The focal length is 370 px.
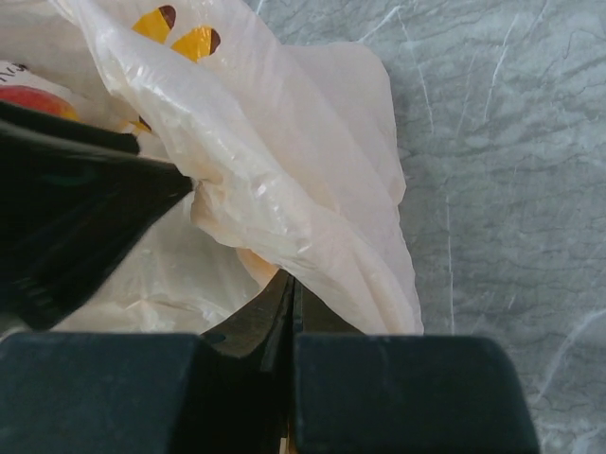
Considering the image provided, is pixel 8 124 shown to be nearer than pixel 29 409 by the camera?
No

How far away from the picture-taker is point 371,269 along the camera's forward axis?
11.8 cm

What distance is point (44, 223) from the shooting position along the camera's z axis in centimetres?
11.4

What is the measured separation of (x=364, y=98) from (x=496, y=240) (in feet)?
0.294

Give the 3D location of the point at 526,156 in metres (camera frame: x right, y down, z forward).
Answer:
(0.096, -0.031, 0.165)

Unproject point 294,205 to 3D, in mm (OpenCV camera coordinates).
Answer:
(-4, -5, 105)

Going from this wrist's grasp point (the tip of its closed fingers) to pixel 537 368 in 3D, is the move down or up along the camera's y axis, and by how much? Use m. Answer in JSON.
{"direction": "down", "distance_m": 0.044}

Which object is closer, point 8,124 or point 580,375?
point 8,124

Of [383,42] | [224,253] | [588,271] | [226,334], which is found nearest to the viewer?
[226,334]

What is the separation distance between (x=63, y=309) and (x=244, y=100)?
0.315 ft

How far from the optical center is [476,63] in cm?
17.4

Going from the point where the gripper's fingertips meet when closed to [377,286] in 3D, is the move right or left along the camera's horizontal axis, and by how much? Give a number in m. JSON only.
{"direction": "right", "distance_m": 0.026}

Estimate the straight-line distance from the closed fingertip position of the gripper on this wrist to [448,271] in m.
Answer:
0.076

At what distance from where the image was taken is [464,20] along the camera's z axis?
176 mm

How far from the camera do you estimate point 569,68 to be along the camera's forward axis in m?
0.159

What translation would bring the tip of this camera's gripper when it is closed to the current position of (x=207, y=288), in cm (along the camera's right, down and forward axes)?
(-5.8, 2.1, 8.2)

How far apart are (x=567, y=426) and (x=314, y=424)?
0.181 m

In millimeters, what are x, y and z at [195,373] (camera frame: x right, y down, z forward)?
(-11, 14, 34)

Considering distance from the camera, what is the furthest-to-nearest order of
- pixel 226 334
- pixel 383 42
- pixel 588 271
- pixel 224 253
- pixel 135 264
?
pixel 135 264 > pixel 224 253 > pixel 383 42 > pixel 588 271 > pixel 226 334

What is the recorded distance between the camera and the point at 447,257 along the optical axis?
0.581ft

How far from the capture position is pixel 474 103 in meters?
0.174

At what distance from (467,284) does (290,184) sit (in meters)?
0.110

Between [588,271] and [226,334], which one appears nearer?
[226,334]

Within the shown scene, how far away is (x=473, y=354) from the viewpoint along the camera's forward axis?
3.3 centimetres

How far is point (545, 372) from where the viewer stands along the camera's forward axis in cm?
16.0

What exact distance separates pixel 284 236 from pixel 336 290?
0.021m

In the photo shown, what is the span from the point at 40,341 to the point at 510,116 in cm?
18.7
